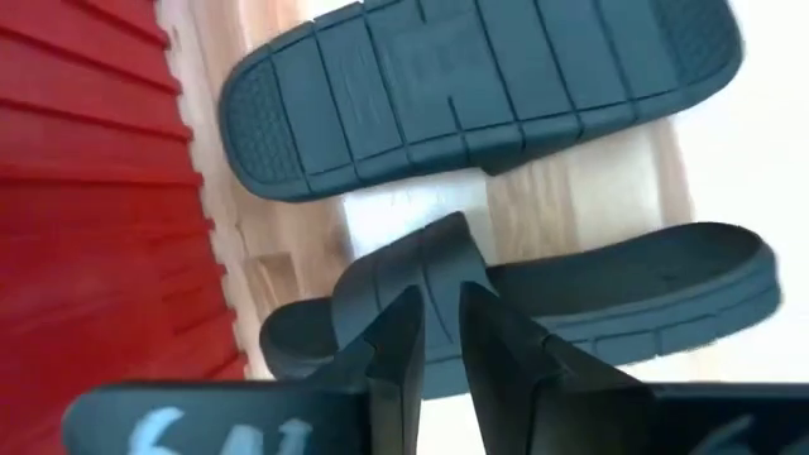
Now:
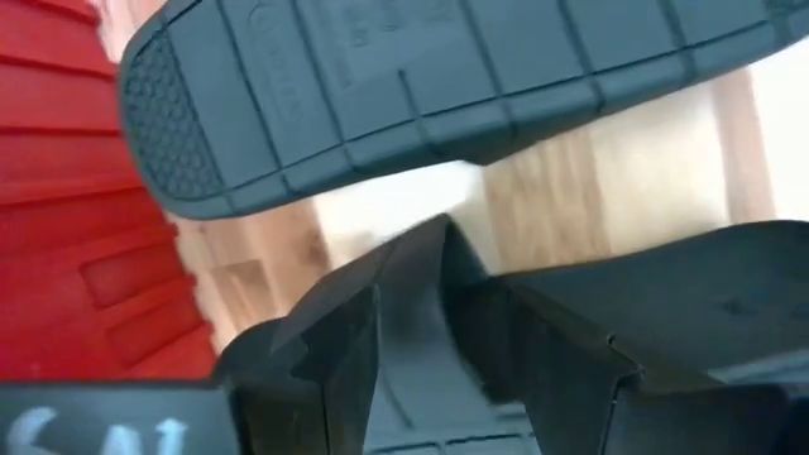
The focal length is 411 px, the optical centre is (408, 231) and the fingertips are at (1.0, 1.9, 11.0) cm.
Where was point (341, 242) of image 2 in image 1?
[365, 237]
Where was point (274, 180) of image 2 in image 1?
[348, 170]
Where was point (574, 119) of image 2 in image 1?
[563, 141]
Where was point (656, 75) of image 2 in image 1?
[615, 115]
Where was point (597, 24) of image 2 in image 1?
[579, 79]
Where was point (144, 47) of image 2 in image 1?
[252, 67]
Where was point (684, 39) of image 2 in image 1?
[631, 94]
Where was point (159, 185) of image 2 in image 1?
[247, 171]
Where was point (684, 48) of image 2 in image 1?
[631, 100]
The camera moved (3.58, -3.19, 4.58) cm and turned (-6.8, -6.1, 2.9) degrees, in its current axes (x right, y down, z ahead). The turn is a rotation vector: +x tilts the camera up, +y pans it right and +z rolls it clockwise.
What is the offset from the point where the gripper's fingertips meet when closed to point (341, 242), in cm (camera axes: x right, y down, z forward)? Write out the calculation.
Same point in image 1: (365, 237)
Lens distortion: small
With the camera's turn undone = (365, 237) rotated by (6.8, 6.1, -2.9) degrees = (408, 189)
Parallax in x = 408 - 341 = 67 px
Pixels from centre = 408 - 408 = 0 px
Depth = (focal length * move right - pixels from centre * move ahead) / parallax = (411 * 3.58 - 0 * 4.58) / 67 = (1471.38 - 0) / 67 = 1471.38 / 67 = 22.0 cm
Right of the camera = (x - centre x) * depth / focal length = (341 - 408) * 22.0 / 411 = -3.6 cm
Down from the camera = (y - centre y) * depth / focal length = (242 - 231) * 22.0 / 411 = 0.6 cm
Offset = (right, down, depth) - fingertips = (-3.6, 0.6, 22.0) - (1.0, 1.9, 11.0) = (-4.6, -1.3, 11.0) cm
Would closing now pinch that exact spot? no
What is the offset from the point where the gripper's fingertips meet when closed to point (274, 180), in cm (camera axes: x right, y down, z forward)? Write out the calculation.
Same point in image 1: (348, 170)
Lens distortion: small
With the camera's turn undone = (348, 170) rotated by (6.8, 6.1, -2.9) degrees = (387, 122)
Parallax in x = 387 - 274 = 113 px
Pixels from centre = 387 - 408 = -21 px
Depth = (focal length * move right - pixels from centre * move ahead) / parallax = (411 * 3.58 - (-21) * 4.58) / 113 = (1471.38 - (-96.18)) / 113 = 1567.56 / 113 = 13.9 cm
Right of the camera = (x - centre x) * depth / focal length = (274 - 408) * 13.9 / 411 = -4.5 cm
Down from the camera = (y - centre y) * depth / focal length = (180 - 231) * 13.9 / 411 = -1.7 cm
Offset = (right, down, depth) - fingertips = (-4.5, -1.7, 13.9) - (1.0, 1.9, 11.0) = (-5.5, -3.6, 2.9) cm
Would closing now pinch that exact spot? no
